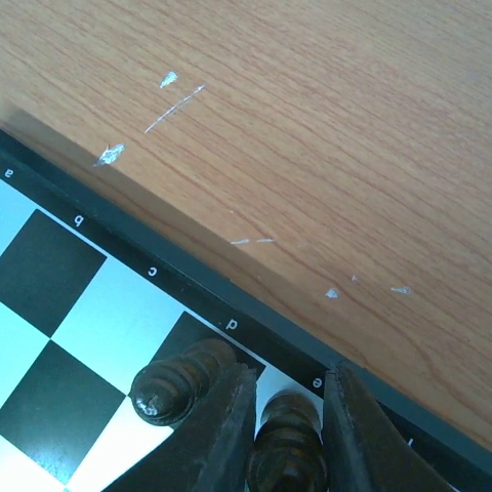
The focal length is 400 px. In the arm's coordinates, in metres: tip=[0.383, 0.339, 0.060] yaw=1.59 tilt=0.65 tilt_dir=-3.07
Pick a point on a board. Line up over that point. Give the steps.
Board: at (78, 296)
Going straight down, the gripper lands at: (299, 368)
Gap right in the image: about -0.072 m
Gap up in the image: about 0.023 m
Image right, in the arm's axes = (cos(yaw), sin(yaw)) = (cos(1.59), sin(1.59)) = (-0.019, 1.000)
Image up, in the arm's axes = (-sin(yaw), cos(yaw)) = (-1.000, -0.019)
Move = gap right * image right + gap up * image up = -0.072 * (-0.019, 1.000) + 0.023 * (-1.000, -0.019) = (-0.022, -0.072) m
New position = tip + move = (0.383, 0.339) + (-0.022, -0.072) = (0.361, 0.267) m
Length of the move = sqrt((-0.022)^2 + (-0.072)^2) = 0.075 m
Lined up to begin with (within 0.02 m)? 0.075 >= 0.02, so no
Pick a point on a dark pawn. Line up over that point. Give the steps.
Dark pawn: at (167, 388)
Going straight down, the gripper lands at: (299, 368)
Gap right in the image: about -0.024 m
Gap up in the image: about 0.002 m
Image right, in the arm's axes = (cos(yaw), sin(yaw)) = (cos(1.59), sin(1.59)) = (-0.019, 1.000)
Image up, in the arm's axes = (-sin(yaw), cos(yaw)) = (-1.000, -0.019)
Move = gap right * image right + gap up * image up = -0.024 * (-0.019, 1.000) + 0.002 * (-1.000, -0.019) = (-0.002, -0.024) m
New position = tip + move = (0.383, 0.339) + (-0.002, -0.024) = (0.381, 0.315) m
Length of the move = sqrt((-0.002)^2 + (-0.024)^2) = 0.024 m
Lined up to begin with (within 0.02 m)? 0.024 >= 0.02, so no
